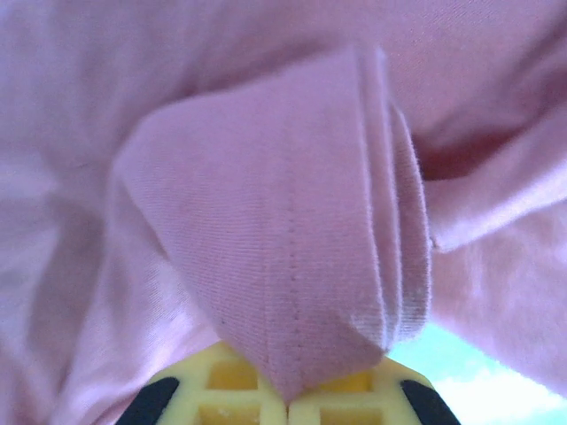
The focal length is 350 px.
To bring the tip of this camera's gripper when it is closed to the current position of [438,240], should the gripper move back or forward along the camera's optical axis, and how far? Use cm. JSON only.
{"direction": "forward", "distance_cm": 2.2}

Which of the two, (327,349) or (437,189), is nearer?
(327,349)

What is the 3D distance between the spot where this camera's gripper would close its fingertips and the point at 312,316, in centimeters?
3.3

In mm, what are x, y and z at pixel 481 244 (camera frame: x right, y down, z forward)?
(69, 11, 120)

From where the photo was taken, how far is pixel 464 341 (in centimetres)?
12.3

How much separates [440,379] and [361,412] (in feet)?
0.275

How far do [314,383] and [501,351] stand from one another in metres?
0.095

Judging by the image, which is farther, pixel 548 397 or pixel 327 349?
pixel 548 397

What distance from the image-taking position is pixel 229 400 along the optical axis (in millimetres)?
58

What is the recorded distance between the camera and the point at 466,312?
12.3cm

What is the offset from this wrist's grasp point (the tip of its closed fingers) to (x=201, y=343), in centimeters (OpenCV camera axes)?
(-3.4, 2.4, 4.6)

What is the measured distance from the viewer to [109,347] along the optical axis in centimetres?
14.6

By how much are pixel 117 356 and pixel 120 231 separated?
0.172 feet

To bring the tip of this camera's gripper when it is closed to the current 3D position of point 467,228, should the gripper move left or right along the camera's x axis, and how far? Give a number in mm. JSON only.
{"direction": "right", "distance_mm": 60}

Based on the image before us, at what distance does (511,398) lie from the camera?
0.121 meters

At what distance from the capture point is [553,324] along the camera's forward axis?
0.116m

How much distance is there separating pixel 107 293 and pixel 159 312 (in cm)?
2.6

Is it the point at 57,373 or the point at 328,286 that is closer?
the point at 328,286

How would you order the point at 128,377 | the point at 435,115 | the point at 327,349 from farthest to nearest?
1. the point at 128,377
2. the point at 435,115
3. the point at 327,349

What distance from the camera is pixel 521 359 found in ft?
0.392

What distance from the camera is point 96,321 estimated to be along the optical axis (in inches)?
5.82

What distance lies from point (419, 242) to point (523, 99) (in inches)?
2.79

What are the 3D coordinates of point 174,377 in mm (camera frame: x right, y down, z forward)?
(-20, 31, 64)

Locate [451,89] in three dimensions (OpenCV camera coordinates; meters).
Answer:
(0.054, -0.040, 0.112)

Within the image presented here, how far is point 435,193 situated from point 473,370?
0.214 ft

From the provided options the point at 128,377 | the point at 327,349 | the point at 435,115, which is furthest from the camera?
the point at 128,377

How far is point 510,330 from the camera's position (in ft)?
0.393
